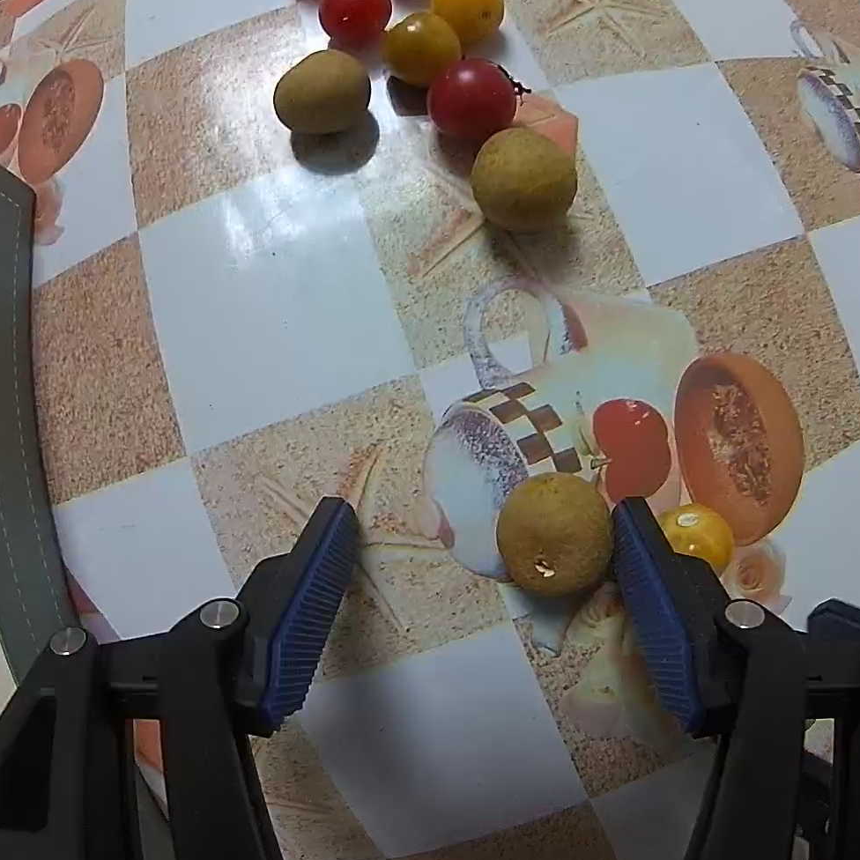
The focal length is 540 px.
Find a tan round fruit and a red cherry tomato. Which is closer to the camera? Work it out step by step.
Tan round fruit: at (553, 522), depth ~ 10.7 cm
Red cherry tomato: at (352, 10), depth ~ 12.8 cm
Compare the depths: 10.7 < 12.8
Closer to the camera: tan round fruit
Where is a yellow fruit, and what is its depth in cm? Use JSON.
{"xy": [695, 530], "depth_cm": 11.5}
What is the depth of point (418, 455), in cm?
12.8
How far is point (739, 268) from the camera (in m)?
0.142
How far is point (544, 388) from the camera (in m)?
0.133
